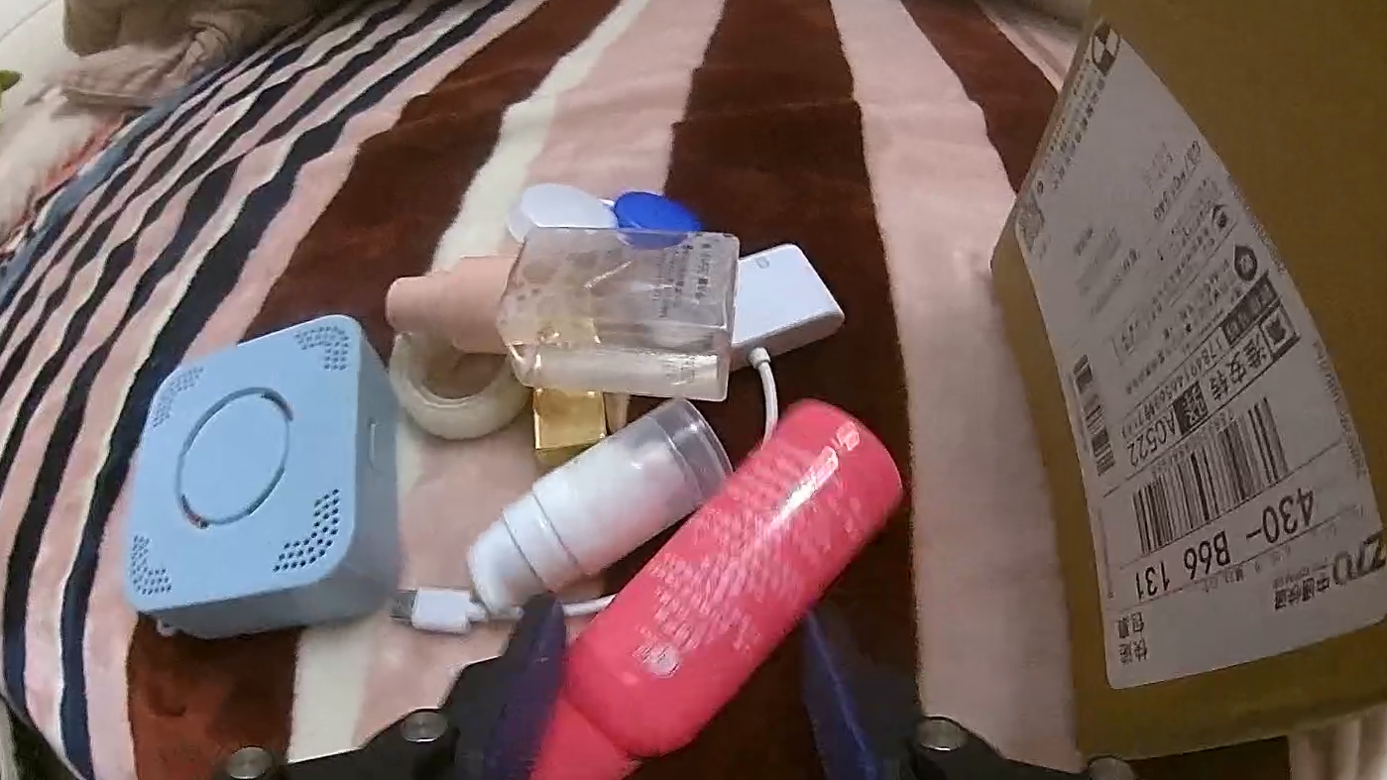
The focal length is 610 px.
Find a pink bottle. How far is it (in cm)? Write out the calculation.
Location: (733, 582)
Endpoints: (631, 580), (743, 684)
Size in the image = √((743 - 631)² + (684 - 580)²) = 153 px
Physical size ≈ 2.9 cm
Depth = focal length · physical size / size in the image = 610 · 2.9 / 153 = 11.6 cm
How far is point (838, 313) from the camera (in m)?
0.156
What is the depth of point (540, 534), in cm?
12.7
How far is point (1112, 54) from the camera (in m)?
0.081
